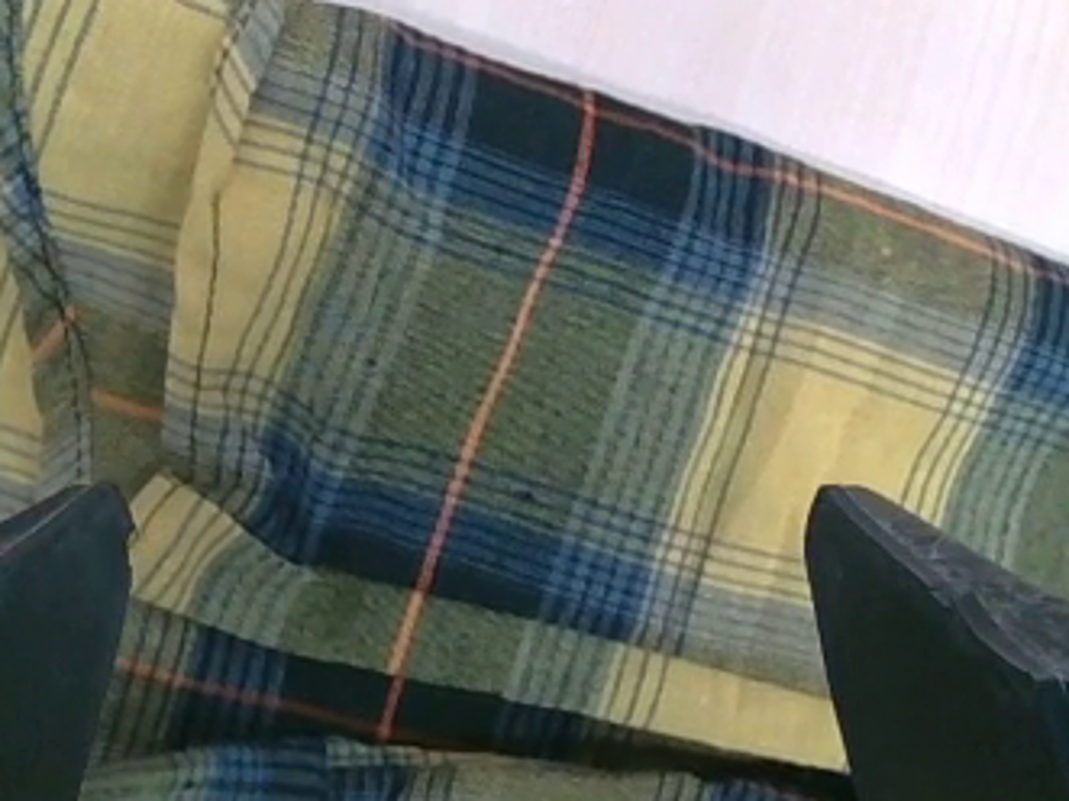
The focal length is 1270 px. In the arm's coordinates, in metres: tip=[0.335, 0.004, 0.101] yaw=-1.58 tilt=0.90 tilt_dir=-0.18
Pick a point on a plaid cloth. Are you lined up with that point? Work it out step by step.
Plaid cloth: at (466, 369)
Where the gripper would land if lowered vertically: (392, 460)
Offset right in the picture ~ 0.013 m
Offset up in the picture ~ 0.016 m
Picture right, in the arm's axes = (cos(yaw), sin(yaw)) = (cos(-1.58), sin(-1.58)) = (-0.009, -1.000)
Picture up, in the arm's axes = (-sin(yaw), cos(yaw)) = (1.000, -0.009)
Move = offset right * picture right + offset up * picture up = 0.013 * (-0.009, -1.000) + 0.016 * (1.000, -0.009) = (0.016, -0.013) m
New position = tip + move = (0.335, 0.004) + (0.016, -0.013) = (0.351, -0.009) m
Distance to move = sqrt(0.016**2 + (-0.013)**2) = 0.021 m
Lined up (within 0.02 m)? 0.021 >= 0.02, so no
